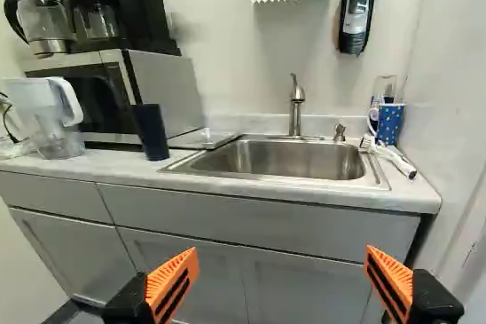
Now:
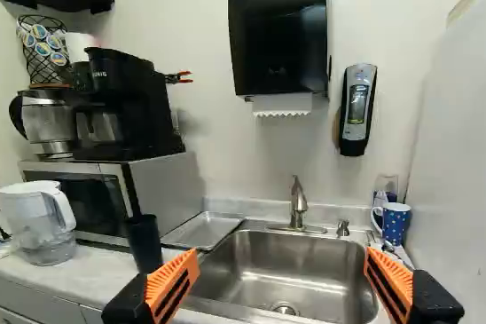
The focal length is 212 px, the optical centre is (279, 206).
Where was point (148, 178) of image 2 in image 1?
[148, 72]
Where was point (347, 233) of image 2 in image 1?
[343, 139]
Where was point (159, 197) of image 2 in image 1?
[159, 97]
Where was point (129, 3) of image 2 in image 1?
out of view
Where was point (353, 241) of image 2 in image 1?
[348, 144]
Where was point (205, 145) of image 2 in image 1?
[202, 53]
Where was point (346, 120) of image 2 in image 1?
[346, 10]
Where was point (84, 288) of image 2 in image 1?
[99, 168]
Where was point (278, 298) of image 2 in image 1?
hidden
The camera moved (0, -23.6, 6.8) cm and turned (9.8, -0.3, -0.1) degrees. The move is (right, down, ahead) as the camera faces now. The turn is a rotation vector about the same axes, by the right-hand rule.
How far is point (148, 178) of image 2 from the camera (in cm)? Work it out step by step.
In image 1: (148, 72)
Lens distortion: small
Without the rotation = (148, 72) rotated by (-9.8, 0.3, 0.1) degrees = (161, 118)
Disparity in y = 118 − 178 = -60 px
Pixels from centre = 118 − 206 = -88 px
Depth = (focal length × move down − pixels from centre × move ahead) / disparity = (212 × (-23.6) − (-88) × 6.8) / (-60) = (-5003.2 − (-598.4)) / (-60) = -4404.8 / (-60) = 73.4 cm
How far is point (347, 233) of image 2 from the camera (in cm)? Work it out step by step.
In image 1: (343, 139)
Lens distortion: small
Without the rotation = (343, 139) rotated by (-9.8, 0.3, 0.1) degrees = (342, 177)
Disparity in y = 177 − 233 = -56 px
Pixels from centre = 177 − 206 = -29 px
Depth = (focal length × move down − pixels from centre × move ahead) / disparity = (212 × (-23.6) − (-29) × 6.8) / (-56) = (-5003.2 − (-197.2)) / (-56) = -4806 / (-56) = 85.8 cm
